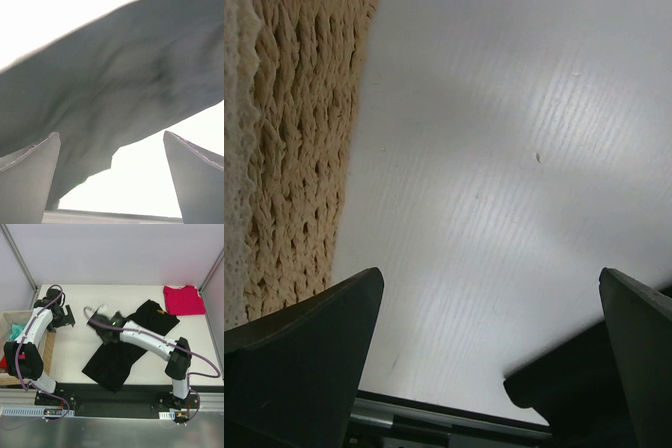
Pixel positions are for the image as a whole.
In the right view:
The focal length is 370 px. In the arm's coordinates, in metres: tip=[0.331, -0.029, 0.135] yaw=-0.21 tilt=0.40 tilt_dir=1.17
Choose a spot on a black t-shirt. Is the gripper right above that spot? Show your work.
Black t-shirt: pixel (567, 392)
Spot straight below the gripper: (478, 173)
Offset right in the picture ≈ 0.082 m
Offset up in the picture ≈ -0.220 m
Picture right, in the arm's axes = (cos(yaw), sin(yaw)) = (cos(-0.21), sin(-0.21)) = (0.978, -0.208)
Picture up, in the arm's axes = (-sin(yaw), cos(yaw)) = (0.208, 0.978)
Move = offset right · picture right + offset up · picture up = 0.082 · (0.978, -0.208) + (-0.220) · (0.208, 0.978) = (0.034, -0.232) m
New position = tip + move = (0.331, -0.029) + (0.034, -0.232) = (0.365, -0.261) m
Distance to move = √(0.034² + (-0.232)²) = 0.234 m
Lined up (within 0.02 m)? 0.234 ≥ 0.02, so no
